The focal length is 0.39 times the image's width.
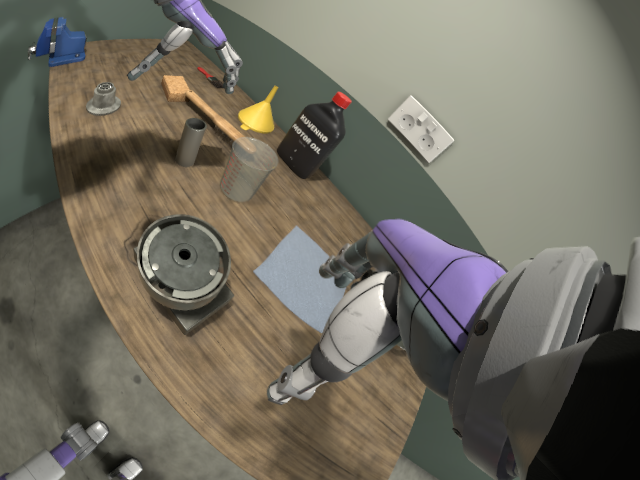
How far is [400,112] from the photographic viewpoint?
507 millimetres

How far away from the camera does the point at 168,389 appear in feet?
0.730

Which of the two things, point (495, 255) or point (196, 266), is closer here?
point (196, 266)

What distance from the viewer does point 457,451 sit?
0.900 m

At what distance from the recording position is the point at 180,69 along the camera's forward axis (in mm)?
582

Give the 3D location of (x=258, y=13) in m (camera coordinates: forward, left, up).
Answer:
(0.554, 0.204, 0.750)

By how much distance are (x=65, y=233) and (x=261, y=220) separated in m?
1.240

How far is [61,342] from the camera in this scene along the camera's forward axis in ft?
1.871

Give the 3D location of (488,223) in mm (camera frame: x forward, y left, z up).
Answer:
(506, -412, 40)

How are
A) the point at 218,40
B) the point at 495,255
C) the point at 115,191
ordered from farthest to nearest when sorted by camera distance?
the point at 495,255
the point at 115,191
the point at 218,40

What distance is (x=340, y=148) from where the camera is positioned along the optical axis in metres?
0.638

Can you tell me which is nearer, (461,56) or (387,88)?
(461,56)

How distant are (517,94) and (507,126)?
83 mm

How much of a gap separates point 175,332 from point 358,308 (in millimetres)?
288

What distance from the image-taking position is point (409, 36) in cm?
41.5

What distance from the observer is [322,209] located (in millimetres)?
594

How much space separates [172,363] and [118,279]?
0.438ft

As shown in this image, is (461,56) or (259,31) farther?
(259,31)

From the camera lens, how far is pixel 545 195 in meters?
0.397

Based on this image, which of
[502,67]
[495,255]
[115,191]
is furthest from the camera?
[495,255]

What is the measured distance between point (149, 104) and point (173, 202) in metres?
0.320

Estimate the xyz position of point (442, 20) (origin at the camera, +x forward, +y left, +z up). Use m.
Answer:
(0.355, -0.281, 0.503)

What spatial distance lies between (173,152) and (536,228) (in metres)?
0.833
